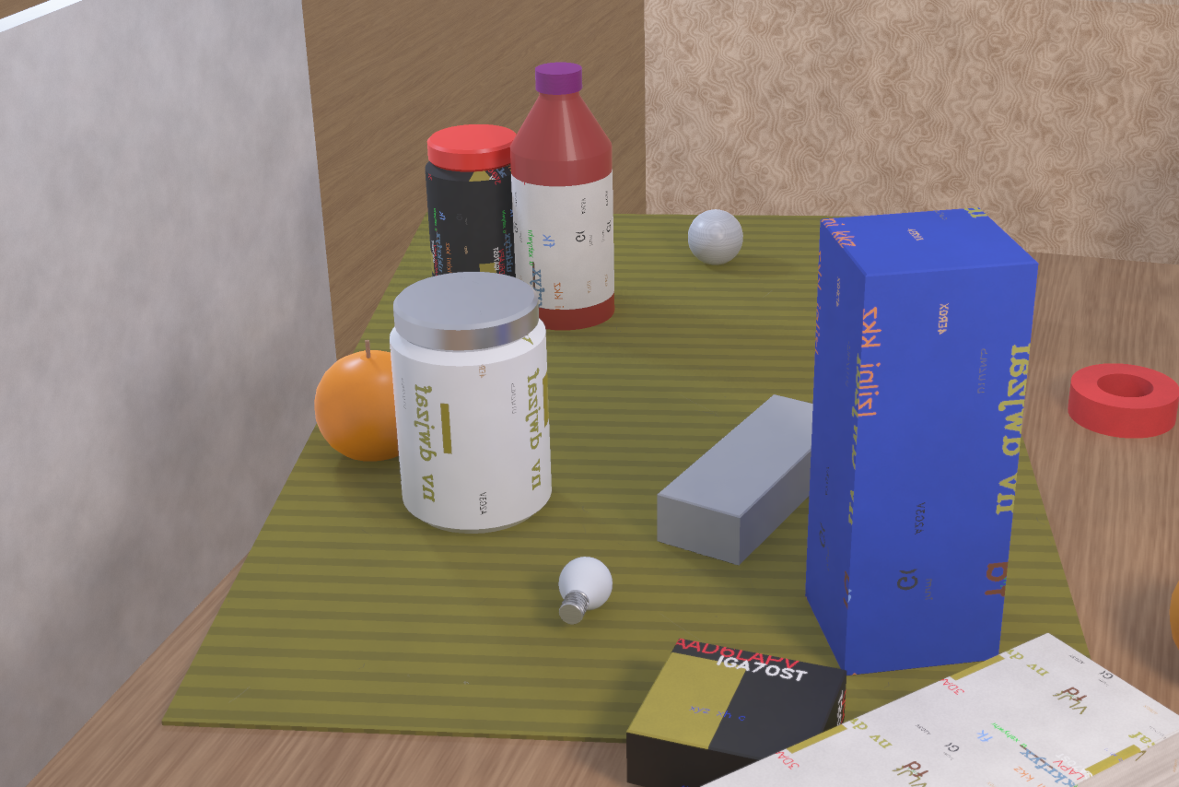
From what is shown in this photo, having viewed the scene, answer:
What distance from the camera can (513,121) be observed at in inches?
168.14

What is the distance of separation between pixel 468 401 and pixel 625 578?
0.12 m

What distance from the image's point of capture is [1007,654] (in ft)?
2.12

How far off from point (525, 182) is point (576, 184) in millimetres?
34

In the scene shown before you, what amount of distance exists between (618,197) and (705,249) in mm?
2559

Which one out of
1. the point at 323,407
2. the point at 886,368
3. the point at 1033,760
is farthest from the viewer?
the point at 323,407

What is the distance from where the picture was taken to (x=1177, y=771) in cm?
61.0

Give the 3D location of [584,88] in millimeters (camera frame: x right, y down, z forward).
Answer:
(-14, -829, 4535)

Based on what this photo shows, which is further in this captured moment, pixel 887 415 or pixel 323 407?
pixel 323 407

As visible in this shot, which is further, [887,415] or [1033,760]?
[887,415]

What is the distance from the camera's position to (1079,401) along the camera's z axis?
971mm

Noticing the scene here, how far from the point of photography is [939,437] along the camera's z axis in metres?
0.71

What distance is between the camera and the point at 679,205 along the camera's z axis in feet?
5.13

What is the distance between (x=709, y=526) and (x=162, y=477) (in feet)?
1.73

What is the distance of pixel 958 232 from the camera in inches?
27.87

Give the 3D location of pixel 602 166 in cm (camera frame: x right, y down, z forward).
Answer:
(0.9, -14.6, 107.3)

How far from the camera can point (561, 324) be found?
3.631 ft

